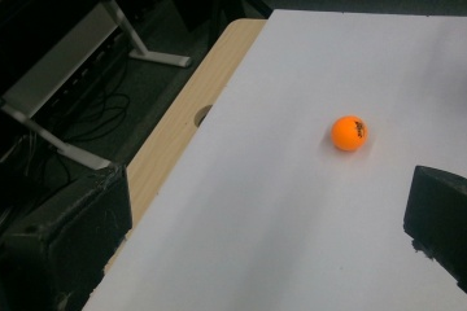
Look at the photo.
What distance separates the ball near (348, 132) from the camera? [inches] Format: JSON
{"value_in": 12.3}
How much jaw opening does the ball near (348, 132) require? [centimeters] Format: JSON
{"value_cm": 3.9}
